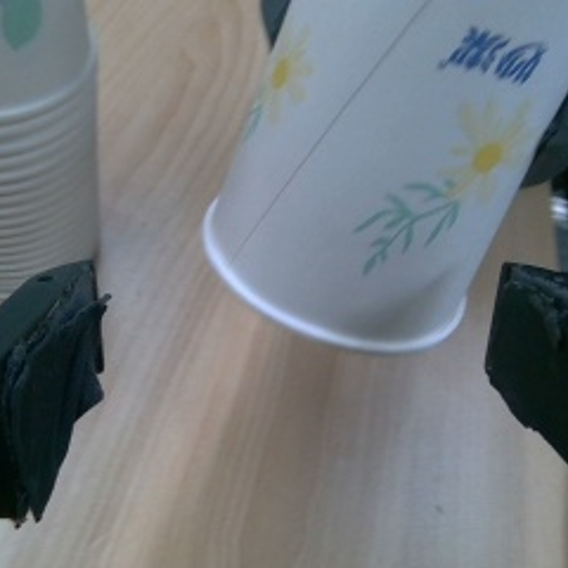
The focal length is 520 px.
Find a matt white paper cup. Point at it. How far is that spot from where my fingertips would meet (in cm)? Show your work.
Where the fingertips would meet: pixel (289, 293), depth ≈ 11.2 cm
Matt white paper cup: pixel (415, 88), depth ≈ 9.4 cm
Ahead = object depth − fingertip depth = 9.4 − 11.2 = -1.8 cm
Right of the fingertips ≈ 2.2 cm
Down from the fingertips ≈ -3.8 cm
Distance = √(ahead² + right² + down²) = √((-1.8)² + 2.2² + (-3.8)²) = 4.7 cm
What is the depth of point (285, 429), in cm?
20.8
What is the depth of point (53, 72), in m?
0.144
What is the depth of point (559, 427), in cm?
7.5
